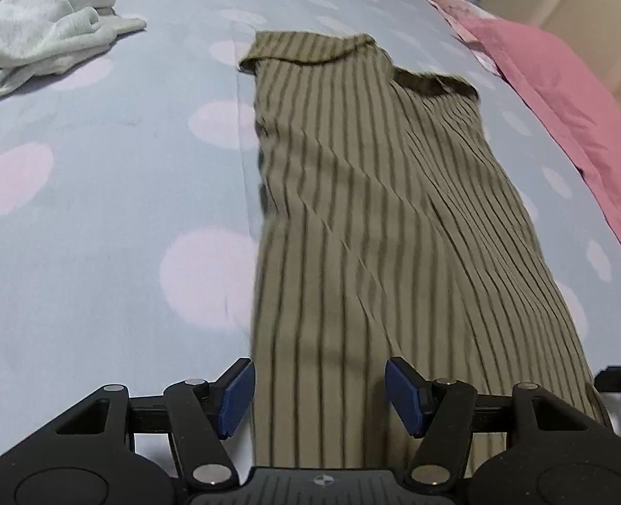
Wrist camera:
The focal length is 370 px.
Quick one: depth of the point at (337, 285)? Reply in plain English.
The point at (337, 285) has a depth from the camera of 19.2 cm.
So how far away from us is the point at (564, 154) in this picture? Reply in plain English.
In camera coordinates, the point at (564, 154) has a depth of 59.1 cm.
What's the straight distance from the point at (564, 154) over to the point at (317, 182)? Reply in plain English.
In the real scene, the point at (564, 154) and the point at (317, 182) are separated by 62.8 cm, point to point.
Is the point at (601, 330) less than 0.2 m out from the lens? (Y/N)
N
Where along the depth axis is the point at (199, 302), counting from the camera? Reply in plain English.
The point at (199, 302) has a depth from the camera of 19.7 cm.
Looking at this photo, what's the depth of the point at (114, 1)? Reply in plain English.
Looking through the camera, the point at (114, 1) is about 35.1 cm away.
